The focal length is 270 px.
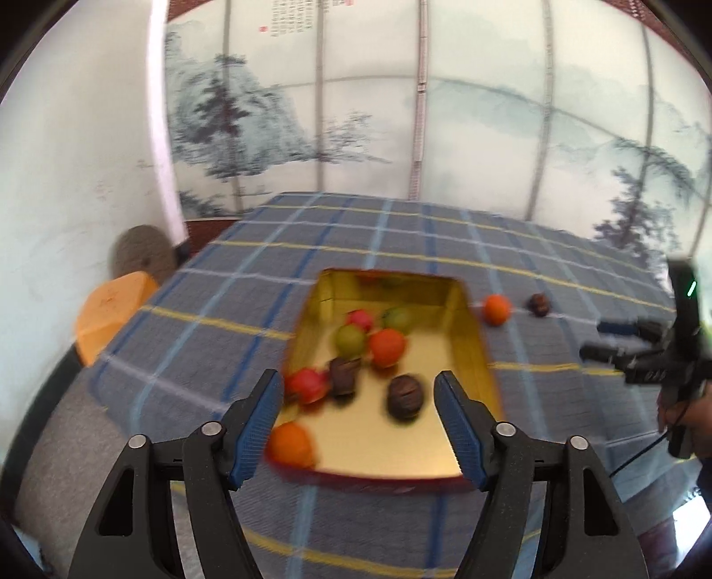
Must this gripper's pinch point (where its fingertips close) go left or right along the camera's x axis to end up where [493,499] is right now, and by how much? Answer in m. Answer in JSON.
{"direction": "right", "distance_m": 0.032}

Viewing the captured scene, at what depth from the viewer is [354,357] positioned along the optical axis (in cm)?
26.8

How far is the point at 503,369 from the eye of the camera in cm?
27.0

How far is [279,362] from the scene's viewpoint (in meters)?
0.28

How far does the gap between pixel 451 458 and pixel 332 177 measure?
1231 millimetres

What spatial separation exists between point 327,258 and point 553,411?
39.8 centimetres

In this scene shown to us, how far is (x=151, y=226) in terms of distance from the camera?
4.069ft

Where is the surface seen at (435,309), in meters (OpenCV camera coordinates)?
(0.102, 0.011, 0.348)

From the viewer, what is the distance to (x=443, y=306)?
0.35 m

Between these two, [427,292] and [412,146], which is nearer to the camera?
[427,292]

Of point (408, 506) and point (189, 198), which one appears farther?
point (189, 198)

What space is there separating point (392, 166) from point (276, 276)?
2.700ft

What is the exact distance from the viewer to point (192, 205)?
1426mm

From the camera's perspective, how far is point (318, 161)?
3.870 feet

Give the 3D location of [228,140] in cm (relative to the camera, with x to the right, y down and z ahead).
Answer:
(-68.3, -84.6, 114.6)

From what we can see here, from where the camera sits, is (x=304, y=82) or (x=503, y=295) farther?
(x=304, y=82)

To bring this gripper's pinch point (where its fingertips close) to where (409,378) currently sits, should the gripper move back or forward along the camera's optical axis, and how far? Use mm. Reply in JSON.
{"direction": "forward", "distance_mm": 101}

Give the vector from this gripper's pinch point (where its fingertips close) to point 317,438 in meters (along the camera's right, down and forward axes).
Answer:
(-0.034, 0.083, 0.083)

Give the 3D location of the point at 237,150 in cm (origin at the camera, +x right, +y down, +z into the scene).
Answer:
(-63.1, -79.3, 118.0)

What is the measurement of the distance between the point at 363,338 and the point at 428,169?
0.90 metres

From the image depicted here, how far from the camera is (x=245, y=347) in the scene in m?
0.29

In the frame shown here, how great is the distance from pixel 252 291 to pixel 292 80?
1.16 meters

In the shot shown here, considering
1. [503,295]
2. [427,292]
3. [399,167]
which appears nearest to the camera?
[427,292]

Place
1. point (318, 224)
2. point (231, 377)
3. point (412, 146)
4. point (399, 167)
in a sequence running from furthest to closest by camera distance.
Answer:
point (399, 167), point (412, 146), point (318, 224), point (231, 377)

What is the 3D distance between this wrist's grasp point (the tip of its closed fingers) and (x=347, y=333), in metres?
0.14

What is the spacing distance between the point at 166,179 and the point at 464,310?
185.1 cm

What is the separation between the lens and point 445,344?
30.3 cm
